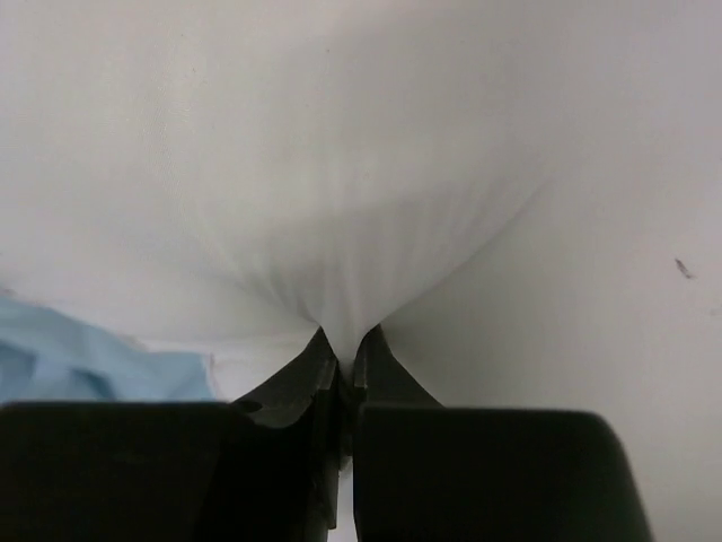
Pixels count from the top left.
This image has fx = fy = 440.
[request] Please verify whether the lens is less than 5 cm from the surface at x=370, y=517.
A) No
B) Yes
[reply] B
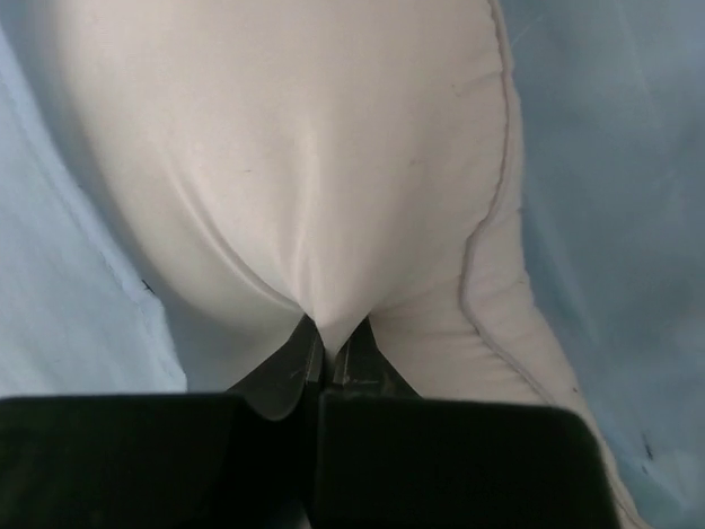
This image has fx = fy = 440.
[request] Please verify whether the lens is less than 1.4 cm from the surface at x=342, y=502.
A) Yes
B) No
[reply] B
